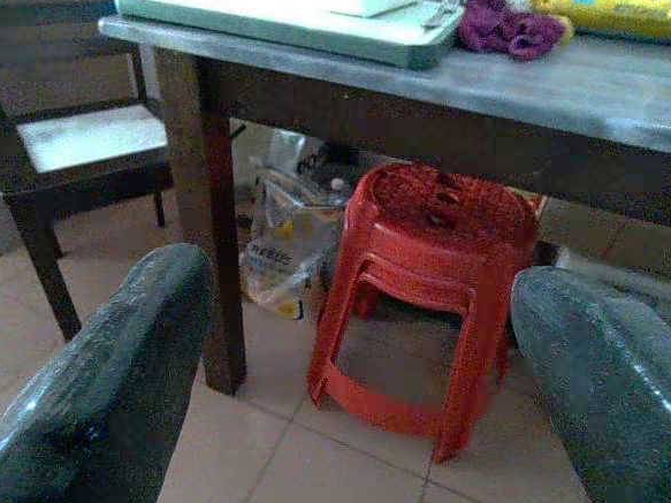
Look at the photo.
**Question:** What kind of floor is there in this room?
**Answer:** A light tiled floor

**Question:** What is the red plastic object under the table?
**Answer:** A stack of stools

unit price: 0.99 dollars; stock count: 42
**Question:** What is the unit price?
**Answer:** The unit price is 0.99 dollars.

**Question:** Work out how far the dark table leg near column 205, row 226 is from the point at column 555, row 335. (Unit: centimeters)
**Answer:** 64.0 cm.

**Question:** Along the camera's viewing axis, how much farther is the plastic bag near column 279, row 260 than the dark table leg near column 205, row 226, in centimeters?
**Answer:** 38.4 cm.

**Question:** Kindly provide the distance between the plastic bag near column 279, row 260 and the point at column 300, row 15. (Unit: centimeters)
**Answer:** 65.1 cm.

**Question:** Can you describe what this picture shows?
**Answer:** Two dark gripper fingers reach toward red plastic stools tucked under a table, with a dark chair to the left and a plastic bag on the floor behind.

